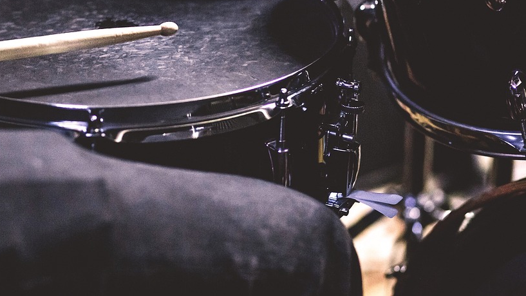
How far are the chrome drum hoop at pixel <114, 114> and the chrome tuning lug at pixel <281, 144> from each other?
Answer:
13.6 centimeters
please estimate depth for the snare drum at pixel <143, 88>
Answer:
The snare drum at pixel <143, 88> sits about 103.1 centimeters away.
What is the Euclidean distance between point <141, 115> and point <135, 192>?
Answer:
They're about 12.0 centimeters apart.
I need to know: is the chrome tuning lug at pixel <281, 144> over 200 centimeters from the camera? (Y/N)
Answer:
N
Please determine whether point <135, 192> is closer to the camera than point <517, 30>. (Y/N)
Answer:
Y
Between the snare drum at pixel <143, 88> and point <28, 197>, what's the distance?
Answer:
The distance is about 21.1 centimeters.
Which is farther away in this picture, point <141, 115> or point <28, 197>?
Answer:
Farther: point <141, 115>
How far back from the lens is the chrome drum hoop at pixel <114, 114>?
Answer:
It's 98.3 centimeters away.
